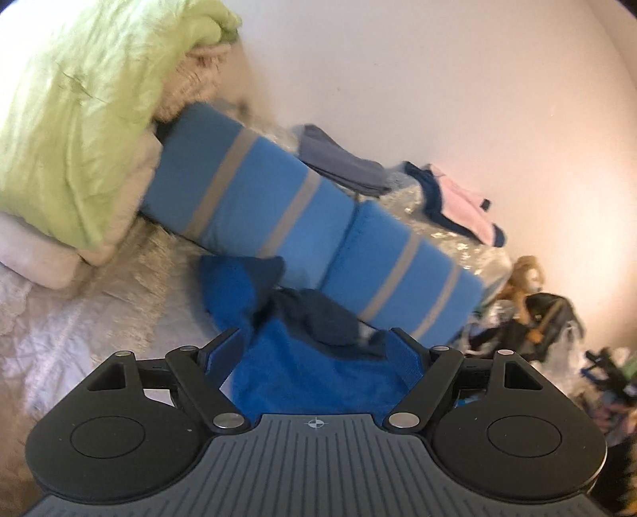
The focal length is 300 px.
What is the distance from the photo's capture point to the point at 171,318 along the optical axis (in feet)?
1.84

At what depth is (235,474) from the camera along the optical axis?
0.04m

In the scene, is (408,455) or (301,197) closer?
(408,455)

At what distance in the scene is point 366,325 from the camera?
0.94 m

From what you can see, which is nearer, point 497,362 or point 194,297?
point 497,362

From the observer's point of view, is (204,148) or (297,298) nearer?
(204,148)

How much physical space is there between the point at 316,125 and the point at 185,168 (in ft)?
1.66

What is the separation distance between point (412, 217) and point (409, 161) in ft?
0.77

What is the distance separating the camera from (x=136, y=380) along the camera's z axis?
7.1 cm

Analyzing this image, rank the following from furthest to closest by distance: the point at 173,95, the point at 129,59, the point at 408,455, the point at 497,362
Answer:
the point at 173,95, the point at 129,59, the point at 497,362, the point at 408,455

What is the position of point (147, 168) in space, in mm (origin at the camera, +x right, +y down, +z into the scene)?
(-379, -222, 568)

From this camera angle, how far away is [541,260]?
48.77 inches

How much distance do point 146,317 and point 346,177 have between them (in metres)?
0.65

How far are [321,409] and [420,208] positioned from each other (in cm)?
67.4

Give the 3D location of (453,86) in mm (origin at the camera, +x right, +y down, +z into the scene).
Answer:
(493, -643, 831)

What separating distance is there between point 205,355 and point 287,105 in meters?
0.97

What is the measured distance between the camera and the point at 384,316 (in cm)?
90.7

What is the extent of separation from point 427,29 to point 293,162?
697 mm

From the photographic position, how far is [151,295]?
1.841 feet

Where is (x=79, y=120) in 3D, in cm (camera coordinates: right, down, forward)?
(-30.9, -19.3, 26.1)

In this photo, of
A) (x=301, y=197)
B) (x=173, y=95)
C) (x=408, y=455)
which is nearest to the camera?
(x=408, y=455)

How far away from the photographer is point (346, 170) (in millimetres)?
851

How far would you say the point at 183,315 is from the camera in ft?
1.92
